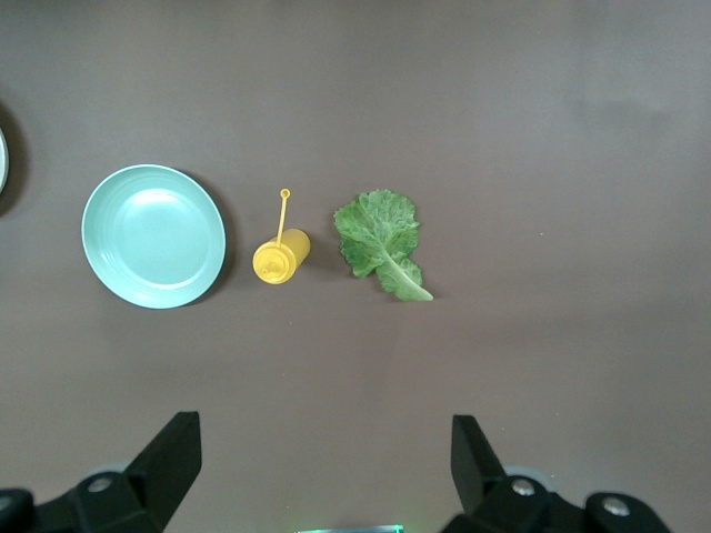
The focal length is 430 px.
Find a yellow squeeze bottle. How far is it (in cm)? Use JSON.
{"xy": [280, 255], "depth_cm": 46.2}
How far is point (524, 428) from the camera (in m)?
0.664
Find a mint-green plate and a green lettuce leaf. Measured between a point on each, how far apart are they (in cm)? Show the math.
Mint-green plate: at (151, 224), depth: about 60.3 cm
Green lettuce leaf: at (376, 224), depth: about 58.9 cm
Offset in the image plane: about 31.5 cm
Depth offset = 60.3 - 58.9 = 1.4 cm
Straight-line distance = sqrt(offset in the image plane^2 + depth offset^2) = sqrt(31.5^2 + 1.4^2) = 31.5 cm
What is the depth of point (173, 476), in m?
0.128
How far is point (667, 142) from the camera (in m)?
0.581
